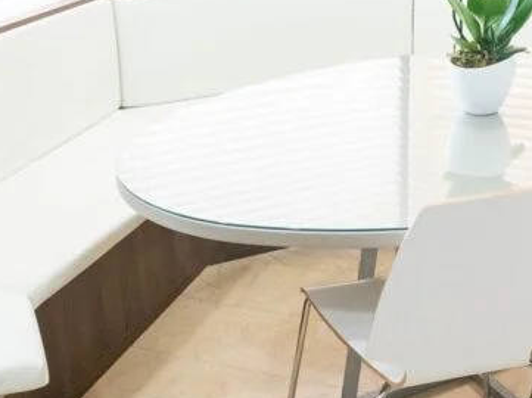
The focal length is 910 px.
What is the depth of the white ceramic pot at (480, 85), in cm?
230.7
